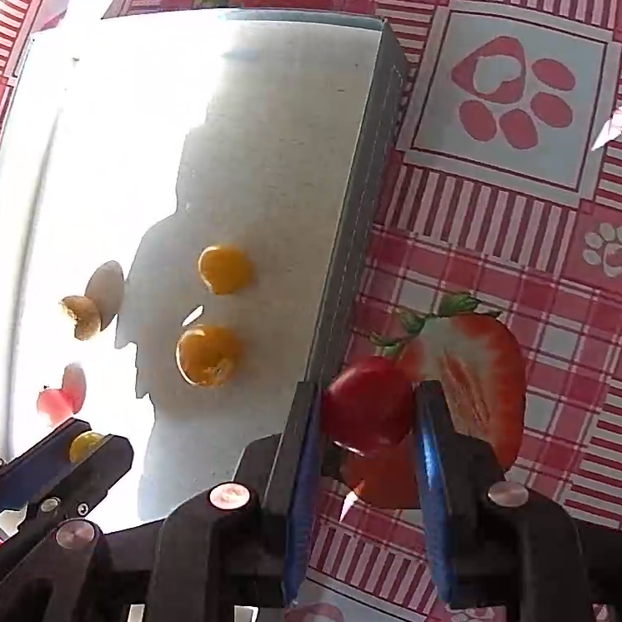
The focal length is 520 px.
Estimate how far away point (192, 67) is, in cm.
22.0
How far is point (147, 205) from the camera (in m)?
0.222
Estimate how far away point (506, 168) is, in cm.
17.6
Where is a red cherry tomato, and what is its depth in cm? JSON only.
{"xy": [368, 402], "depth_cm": 11.2}
